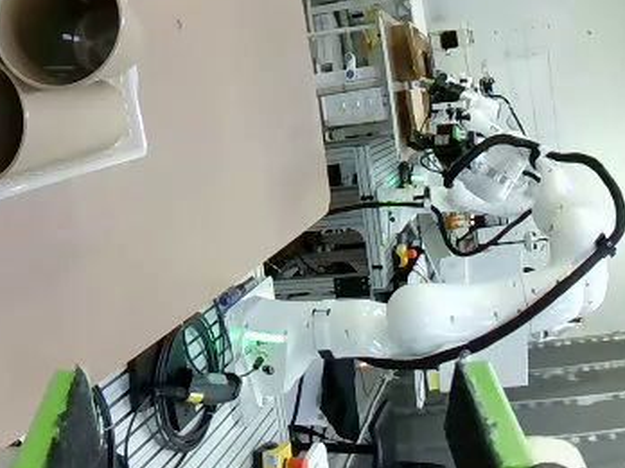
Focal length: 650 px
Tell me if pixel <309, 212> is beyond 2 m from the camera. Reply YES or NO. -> NO
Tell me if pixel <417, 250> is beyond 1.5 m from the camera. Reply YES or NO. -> YES
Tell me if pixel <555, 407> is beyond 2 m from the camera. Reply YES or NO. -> YES
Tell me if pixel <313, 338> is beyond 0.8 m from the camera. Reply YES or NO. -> YES
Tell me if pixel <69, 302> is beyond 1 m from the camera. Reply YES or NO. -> NO
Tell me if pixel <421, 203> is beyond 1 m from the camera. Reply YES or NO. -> YES
